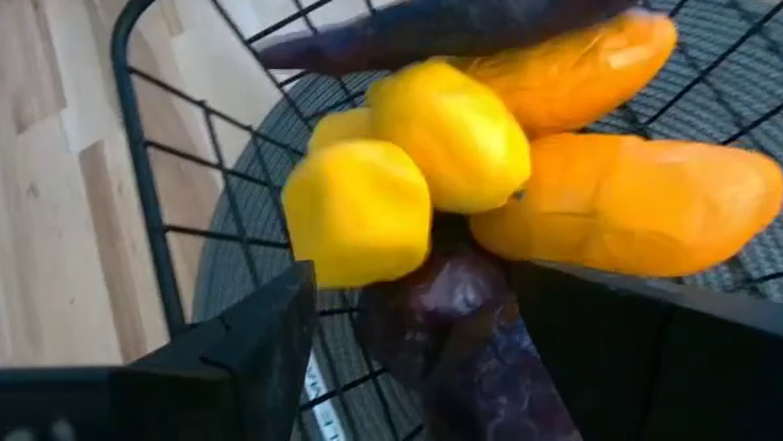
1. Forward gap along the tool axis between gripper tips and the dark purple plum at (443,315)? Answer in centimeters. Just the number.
3.7
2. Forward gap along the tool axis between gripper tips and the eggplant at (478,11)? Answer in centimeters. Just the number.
7.2
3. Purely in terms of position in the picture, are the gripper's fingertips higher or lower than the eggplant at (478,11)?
lower
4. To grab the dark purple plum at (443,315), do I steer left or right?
right
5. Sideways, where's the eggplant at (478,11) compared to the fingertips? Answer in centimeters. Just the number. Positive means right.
2.5
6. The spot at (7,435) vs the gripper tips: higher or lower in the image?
lower
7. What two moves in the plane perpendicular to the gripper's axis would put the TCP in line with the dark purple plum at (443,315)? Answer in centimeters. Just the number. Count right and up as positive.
[1.3, -3.8]
